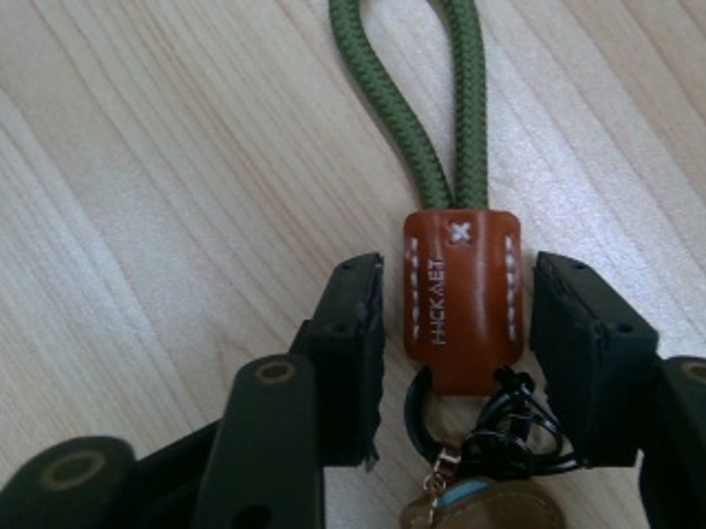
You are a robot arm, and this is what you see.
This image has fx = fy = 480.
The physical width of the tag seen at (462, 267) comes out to 2.5cm.
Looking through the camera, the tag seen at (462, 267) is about 9.9cm away.
